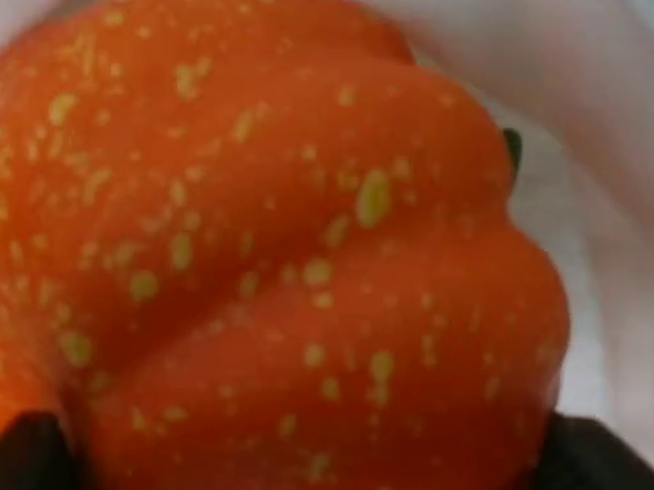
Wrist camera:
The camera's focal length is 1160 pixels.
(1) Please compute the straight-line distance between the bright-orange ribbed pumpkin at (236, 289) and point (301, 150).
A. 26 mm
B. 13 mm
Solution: B
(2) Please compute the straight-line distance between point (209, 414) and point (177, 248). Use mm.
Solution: 14 mm.
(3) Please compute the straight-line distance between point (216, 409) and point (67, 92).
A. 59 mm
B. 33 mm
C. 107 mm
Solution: B
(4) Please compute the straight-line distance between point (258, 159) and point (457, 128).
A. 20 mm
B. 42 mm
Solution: A
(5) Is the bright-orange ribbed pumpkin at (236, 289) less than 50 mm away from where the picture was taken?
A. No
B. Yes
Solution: A
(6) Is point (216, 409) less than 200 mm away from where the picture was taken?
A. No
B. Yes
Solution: B
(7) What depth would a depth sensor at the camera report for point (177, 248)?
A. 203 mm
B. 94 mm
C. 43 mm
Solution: B
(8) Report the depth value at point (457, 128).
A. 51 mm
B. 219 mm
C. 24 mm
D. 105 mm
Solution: D
